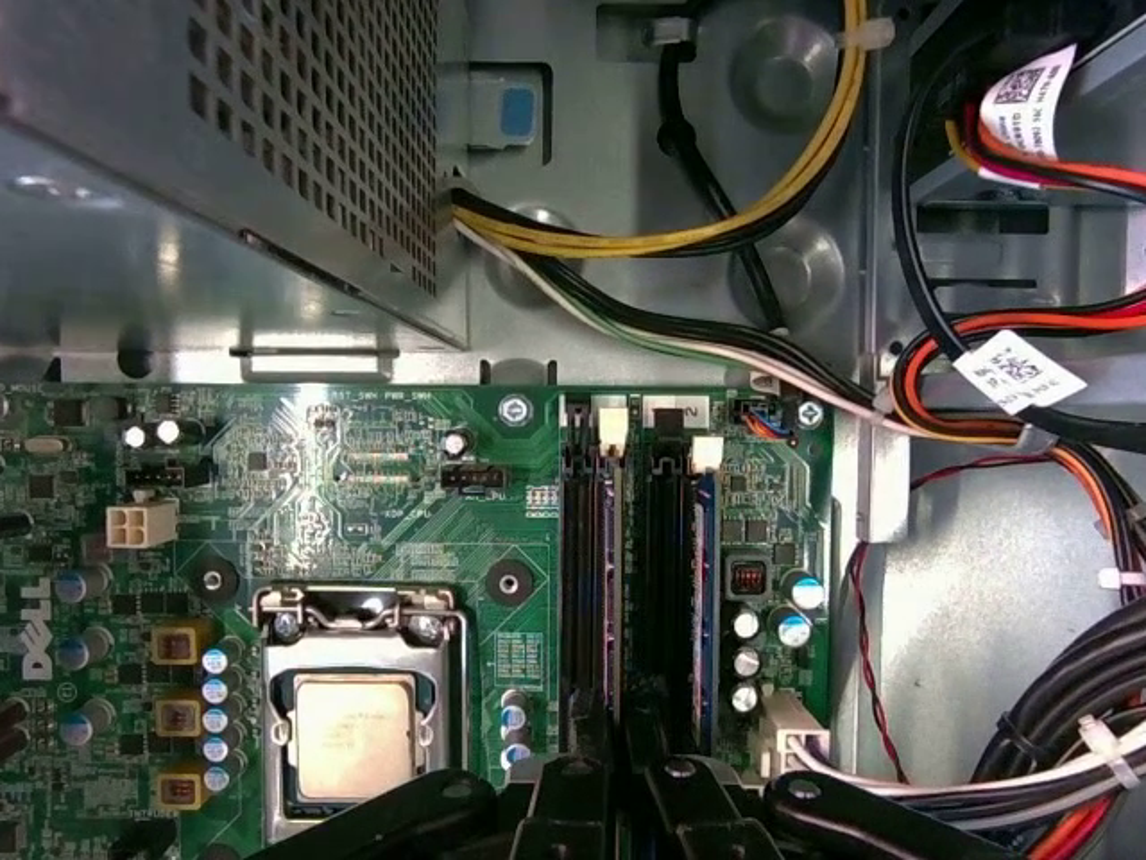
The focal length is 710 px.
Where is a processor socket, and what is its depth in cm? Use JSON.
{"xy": [351, 721], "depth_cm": 17.4}
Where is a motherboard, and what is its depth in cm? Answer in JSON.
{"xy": [289, 601], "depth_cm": 17.5}
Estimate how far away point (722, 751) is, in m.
0.169
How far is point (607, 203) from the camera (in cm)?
18.4
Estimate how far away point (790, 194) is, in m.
0.139
